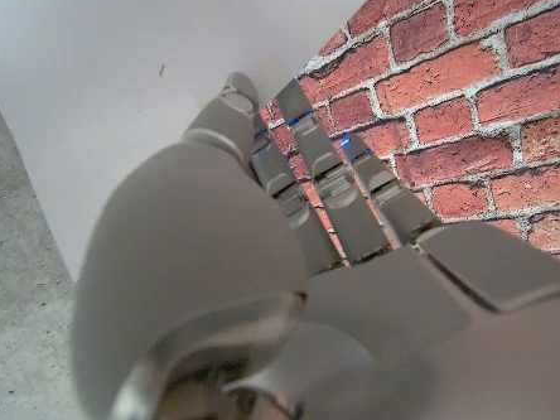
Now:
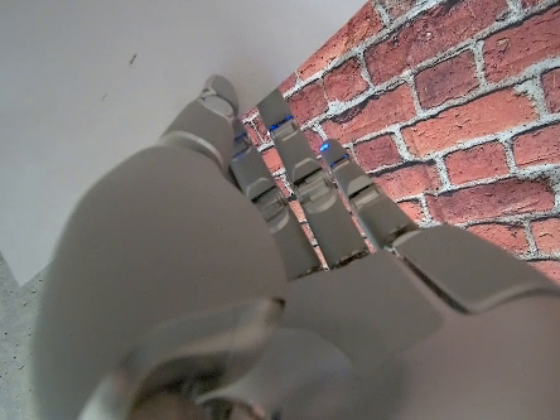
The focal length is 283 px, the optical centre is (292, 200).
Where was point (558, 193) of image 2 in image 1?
[516, 149]
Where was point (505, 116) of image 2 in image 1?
[471, 71]
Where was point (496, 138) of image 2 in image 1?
[462, 93]
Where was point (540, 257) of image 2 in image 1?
[498, 217]
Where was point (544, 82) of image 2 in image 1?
[507, 36]
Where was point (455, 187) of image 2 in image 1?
[423, 146]
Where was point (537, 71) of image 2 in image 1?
[502, 25]
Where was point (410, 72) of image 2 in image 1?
[386, 23]
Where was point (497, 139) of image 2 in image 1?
[463, 95]
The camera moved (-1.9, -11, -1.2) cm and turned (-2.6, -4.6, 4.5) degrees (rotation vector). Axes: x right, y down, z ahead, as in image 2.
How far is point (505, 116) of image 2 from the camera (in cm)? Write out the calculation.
Same point in image 1: (471, 71)
Lens distortion: small, but non-square pixels can throw off triangulation
Estimated depth ≈ 41.4 cm
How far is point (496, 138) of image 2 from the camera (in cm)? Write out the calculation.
Same point in image 1: (462, 93)
Lens distortion: small, but non-square pixels can throw off triangulation
Estimated depth ≈ 43.2 cm
